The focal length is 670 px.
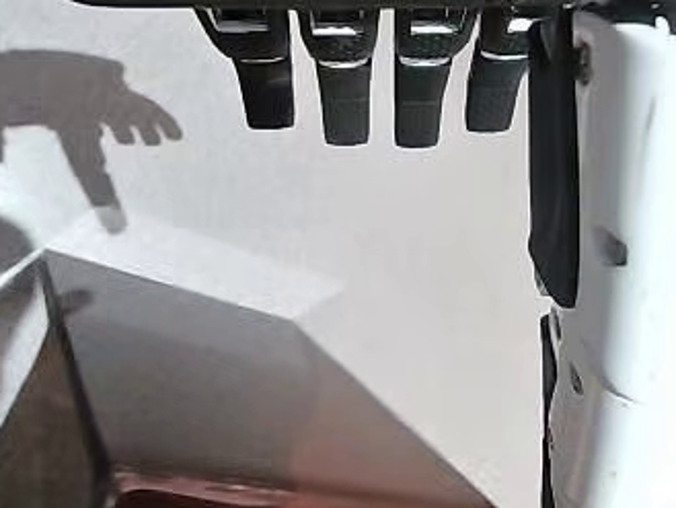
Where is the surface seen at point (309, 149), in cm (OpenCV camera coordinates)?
(-3.4, -12.5, 79.4)

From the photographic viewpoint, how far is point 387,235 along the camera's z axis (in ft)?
2.849

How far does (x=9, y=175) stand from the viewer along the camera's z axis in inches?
24.77

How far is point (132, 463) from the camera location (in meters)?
0.317

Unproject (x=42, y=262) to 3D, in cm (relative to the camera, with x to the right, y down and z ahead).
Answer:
(-27.2, 0.5, 65.1)

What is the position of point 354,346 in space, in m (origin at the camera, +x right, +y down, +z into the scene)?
(0.022, 0.113, 0.858)

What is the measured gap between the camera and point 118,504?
30.1cm

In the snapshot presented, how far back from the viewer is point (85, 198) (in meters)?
0.667

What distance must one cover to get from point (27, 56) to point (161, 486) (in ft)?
1.544

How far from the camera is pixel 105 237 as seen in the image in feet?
2.234

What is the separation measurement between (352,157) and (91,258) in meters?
0.320

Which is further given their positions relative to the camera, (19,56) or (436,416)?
(436,416)

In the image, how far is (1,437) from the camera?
2.118 feet

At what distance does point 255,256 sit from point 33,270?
22.3cm

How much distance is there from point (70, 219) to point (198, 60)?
0.206 meters

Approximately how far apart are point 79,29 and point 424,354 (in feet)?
1.891

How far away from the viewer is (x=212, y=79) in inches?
28.37

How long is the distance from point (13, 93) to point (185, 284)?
0.810ft

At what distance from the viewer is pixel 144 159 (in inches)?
27.27
